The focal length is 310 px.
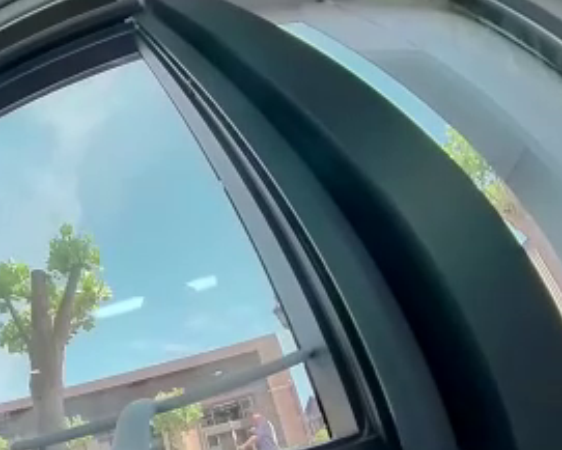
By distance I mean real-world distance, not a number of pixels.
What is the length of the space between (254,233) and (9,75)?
0.59 m

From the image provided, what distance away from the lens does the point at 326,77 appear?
29.7cm

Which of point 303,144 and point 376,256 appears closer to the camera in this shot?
point 376,256

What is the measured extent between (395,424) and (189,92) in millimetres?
381

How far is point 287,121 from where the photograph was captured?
0.28 m

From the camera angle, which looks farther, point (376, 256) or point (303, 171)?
point (303, 171)

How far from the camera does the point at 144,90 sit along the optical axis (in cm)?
54.0

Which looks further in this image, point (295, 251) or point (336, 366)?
point (295, 251)

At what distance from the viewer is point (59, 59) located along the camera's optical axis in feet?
1.68

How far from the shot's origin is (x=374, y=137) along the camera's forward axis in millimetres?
244

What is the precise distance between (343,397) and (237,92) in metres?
0.28

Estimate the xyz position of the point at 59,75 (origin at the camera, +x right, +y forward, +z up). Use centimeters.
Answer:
(-40.0, 55.0, 34.3)

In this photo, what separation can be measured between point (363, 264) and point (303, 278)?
0.04 metres

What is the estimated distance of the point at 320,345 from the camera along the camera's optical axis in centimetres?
20.8

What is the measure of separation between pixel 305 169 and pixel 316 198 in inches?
1.15

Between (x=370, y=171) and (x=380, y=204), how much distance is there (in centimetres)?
2.5

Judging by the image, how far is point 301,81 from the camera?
11.52 inches

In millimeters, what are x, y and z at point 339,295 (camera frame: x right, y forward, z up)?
(34, 191, -39)

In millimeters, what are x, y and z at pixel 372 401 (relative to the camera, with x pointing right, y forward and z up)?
(56, 165, -89)

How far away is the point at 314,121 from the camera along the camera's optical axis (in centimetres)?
25.9

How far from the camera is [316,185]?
241mm
